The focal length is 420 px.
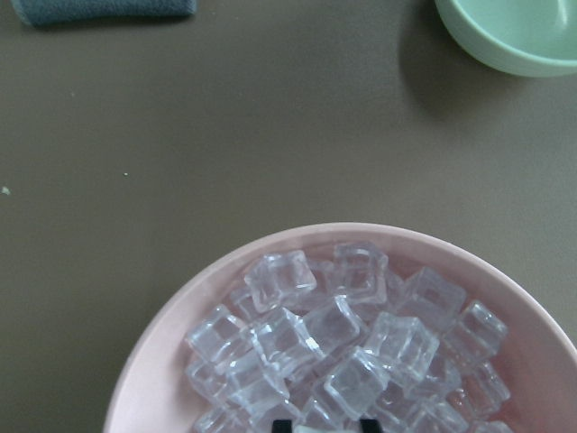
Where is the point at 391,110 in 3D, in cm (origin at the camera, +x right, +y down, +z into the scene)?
(6.7, -6.9, 27.3)

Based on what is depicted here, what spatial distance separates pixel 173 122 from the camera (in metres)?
0.281

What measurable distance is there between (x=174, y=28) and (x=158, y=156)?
0.091 meters

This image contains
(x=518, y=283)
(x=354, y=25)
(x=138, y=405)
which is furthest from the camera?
(x=354, y=25)

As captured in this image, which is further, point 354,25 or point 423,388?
point 354,25

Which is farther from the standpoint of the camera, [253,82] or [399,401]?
[253,82]

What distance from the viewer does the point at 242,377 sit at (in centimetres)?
20.1

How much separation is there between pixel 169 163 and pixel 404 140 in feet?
0.510

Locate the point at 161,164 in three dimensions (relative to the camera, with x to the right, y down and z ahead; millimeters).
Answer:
(-85, -34, 278)

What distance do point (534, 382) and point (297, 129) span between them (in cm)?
19.1

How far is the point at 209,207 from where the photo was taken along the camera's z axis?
0.273m

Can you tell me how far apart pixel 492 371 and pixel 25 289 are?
28.3 centimetres

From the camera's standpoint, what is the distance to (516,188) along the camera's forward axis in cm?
26.3

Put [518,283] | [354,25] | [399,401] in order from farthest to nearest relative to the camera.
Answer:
[354,25] → [518,283] → [399,401]

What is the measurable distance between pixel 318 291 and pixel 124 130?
0.178 meters

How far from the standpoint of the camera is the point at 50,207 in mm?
279

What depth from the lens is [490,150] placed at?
0.874 ft

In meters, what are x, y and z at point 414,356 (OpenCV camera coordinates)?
(0.058, 0.065, 0.192)

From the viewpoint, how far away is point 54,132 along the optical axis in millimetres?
285

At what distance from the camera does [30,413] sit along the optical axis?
0.871ft

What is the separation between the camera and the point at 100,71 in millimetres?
287

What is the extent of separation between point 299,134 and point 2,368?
24.7 centimetres

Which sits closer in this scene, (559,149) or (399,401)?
(399,401)
